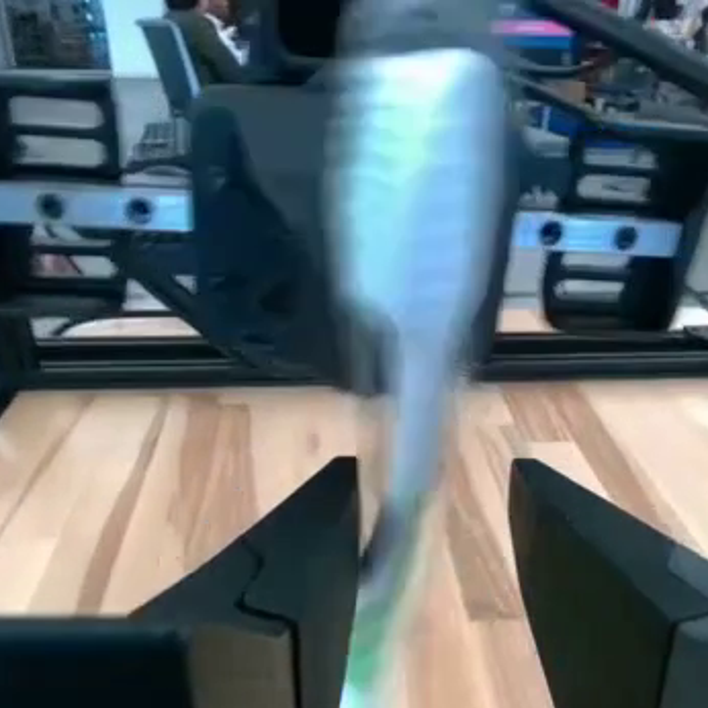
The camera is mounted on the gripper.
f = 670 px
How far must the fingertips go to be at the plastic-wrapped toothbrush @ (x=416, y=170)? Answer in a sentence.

The separation between the fingertips and the plastic-wrapped toothbrush @ (x=416, y=170) measures 5.0 centimetres.

